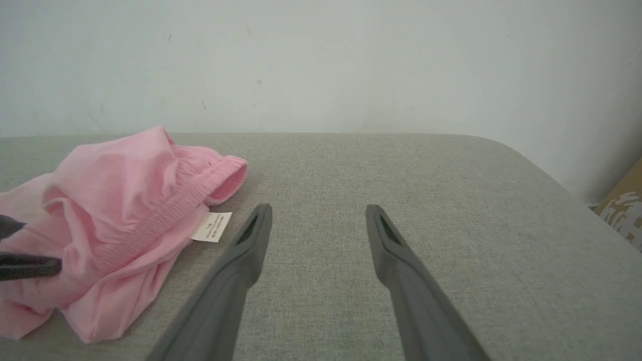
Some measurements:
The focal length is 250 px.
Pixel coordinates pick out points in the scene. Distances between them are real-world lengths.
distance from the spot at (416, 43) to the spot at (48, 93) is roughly 760 mm
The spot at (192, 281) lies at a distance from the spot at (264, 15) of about 432 mm.
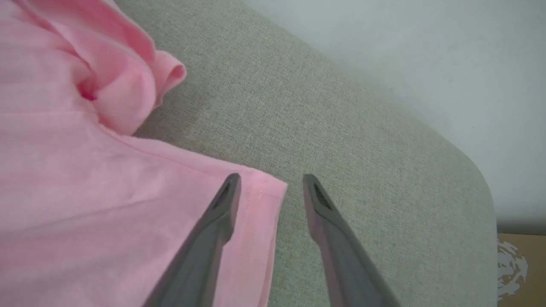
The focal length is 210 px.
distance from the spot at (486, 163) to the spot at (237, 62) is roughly 567 mm
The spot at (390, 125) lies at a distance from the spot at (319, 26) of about 185 mm.
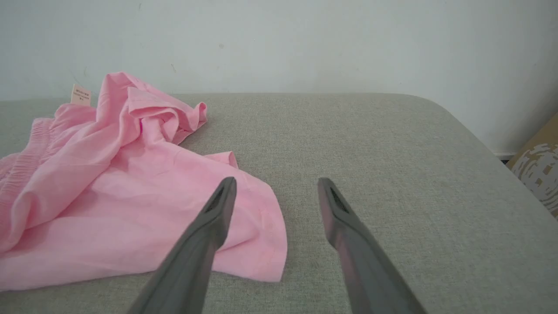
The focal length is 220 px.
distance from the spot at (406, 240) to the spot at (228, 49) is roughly 487 mm
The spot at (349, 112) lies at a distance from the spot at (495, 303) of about 273 mm.
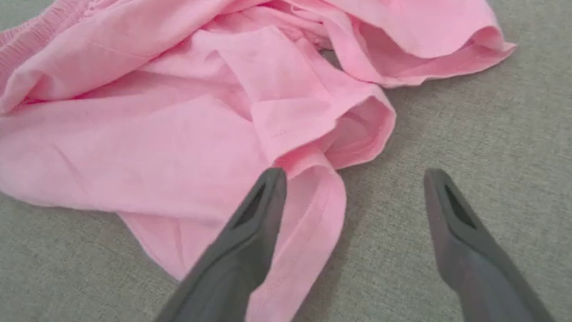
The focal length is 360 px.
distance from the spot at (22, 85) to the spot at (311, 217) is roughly 177 mm
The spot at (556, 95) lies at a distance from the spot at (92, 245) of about 252 mm.
